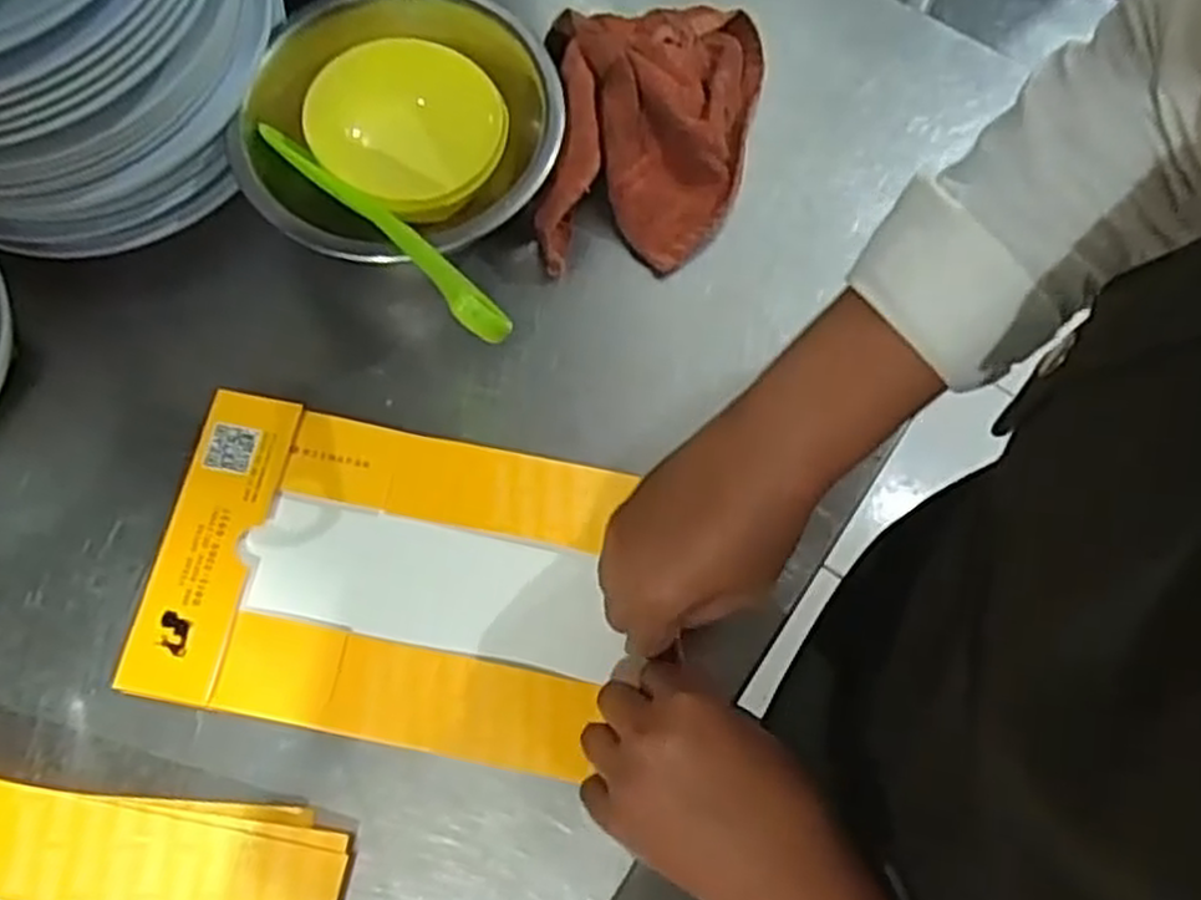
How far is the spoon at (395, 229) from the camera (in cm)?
43.1
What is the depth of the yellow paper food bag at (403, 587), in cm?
45.6
